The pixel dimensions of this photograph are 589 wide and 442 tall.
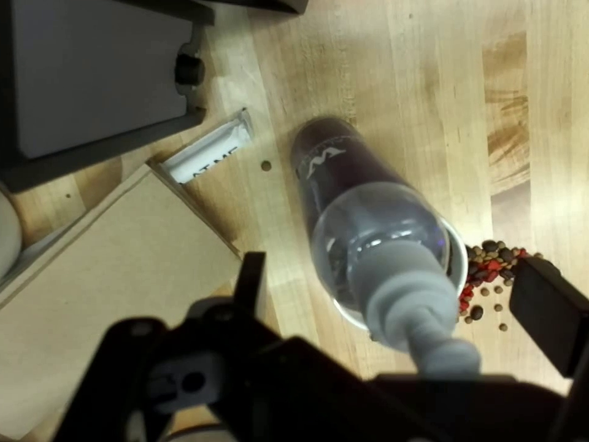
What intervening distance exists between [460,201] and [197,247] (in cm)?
17.4

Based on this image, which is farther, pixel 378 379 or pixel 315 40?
pixel 315 40

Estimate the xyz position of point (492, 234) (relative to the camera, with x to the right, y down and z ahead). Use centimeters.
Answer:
(13.6, 0.9, 30.6)

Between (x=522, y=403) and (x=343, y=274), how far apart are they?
0.231 feet

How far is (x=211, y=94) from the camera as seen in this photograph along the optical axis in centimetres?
27.7

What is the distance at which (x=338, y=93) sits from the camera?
27.6cm

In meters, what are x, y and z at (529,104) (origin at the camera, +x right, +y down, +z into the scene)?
(0.147, -0.073, 0.277)

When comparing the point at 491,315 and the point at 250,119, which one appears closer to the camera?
the point at 250,119

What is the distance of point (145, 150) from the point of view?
0.939 feet

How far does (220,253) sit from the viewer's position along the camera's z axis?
280 millimetres

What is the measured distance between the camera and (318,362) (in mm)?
89

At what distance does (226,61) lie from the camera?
0.889ft

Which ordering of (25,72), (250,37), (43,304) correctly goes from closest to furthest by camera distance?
1. (25,72)
2. (250,37)
3. (43,304)

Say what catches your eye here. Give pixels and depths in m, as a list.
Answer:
- flat tan box [99, 294]: 0.289 m
- white packet [210, 149]: 0.275 m

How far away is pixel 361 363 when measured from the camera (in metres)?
0.34

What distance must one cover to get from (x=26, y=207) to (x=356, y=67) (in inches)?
9.03

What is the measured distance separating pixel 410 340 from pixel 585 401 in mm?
43

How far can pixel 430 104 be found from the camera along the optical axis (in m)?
0.28
